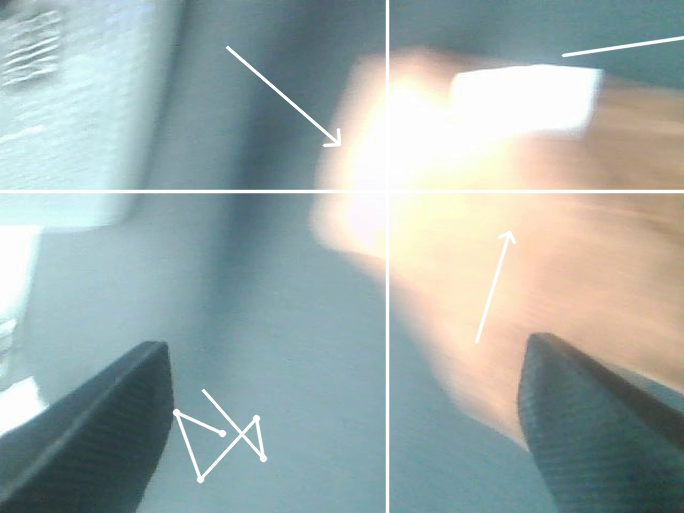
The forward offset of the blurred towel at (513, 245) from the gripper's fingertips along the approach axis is 124 mm.
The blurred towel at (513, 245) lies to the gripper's right.
